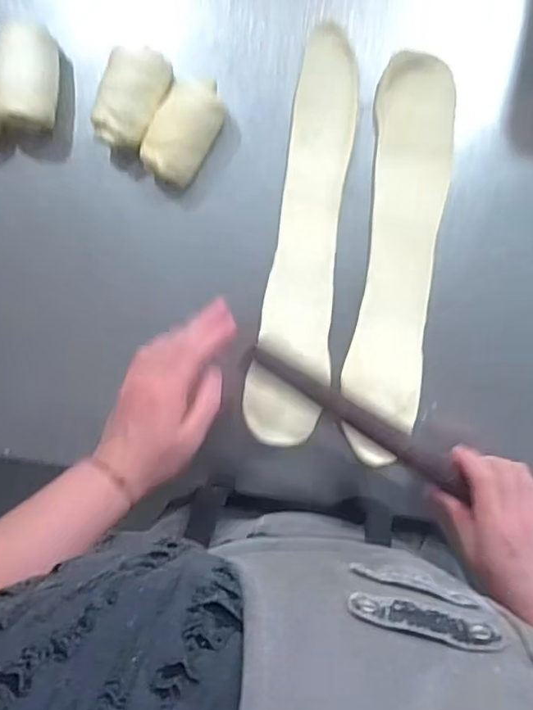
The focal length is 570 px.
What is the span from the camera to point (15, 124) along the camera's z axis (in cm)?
53.4

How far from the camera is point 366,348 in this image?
55.4cm

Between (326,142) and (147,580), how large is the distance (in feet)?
1.441

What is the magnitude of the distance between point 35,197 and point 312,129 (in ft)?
0.934

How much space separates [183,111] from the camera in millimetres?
512

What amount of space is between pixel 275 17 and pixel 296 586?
1.696 feet

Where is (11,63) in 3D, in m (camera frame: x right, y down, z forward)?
(-0.230, -0.265, 0.518)

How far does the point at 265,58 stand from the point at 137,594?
497 millimetres

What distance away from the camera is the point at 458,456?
1.552 ft

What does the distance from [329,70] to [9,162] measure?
329 mm

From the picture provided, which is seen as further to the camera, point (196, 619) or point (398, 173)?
point (398, 173)

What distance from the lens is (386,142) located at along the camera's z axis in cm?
53.8

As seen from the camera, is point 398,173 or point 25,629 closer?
point 25,629

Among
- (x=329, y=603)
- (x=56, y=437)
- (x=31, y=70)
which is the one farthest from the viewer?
(x=56, y=437)

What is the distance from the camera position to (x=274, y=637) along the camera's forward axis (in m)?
0.224

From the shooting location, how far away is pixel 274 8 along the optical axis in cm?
53.9

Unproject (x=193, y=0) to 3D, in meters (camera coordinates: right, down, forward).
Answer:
(-0.072, -0.351, 0.550)

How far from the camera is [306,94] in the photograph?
53.8 cm

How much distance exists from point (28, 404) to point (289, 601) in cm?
43.7

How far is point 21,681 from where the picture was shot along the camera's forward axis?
19.9cm

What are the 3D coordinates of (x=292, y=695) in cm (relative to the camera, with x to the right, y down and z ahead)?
(1.0, 12.0, 20.6)

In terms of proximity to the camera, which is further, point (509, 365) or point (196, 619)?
point (509, 365)

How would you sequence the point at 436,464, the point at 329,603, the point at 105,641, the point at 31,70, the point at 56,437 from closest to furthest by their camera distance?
the point at 105,641, the point at 329,603, the point at 436,464, the point at 31,70, the point at 56,437
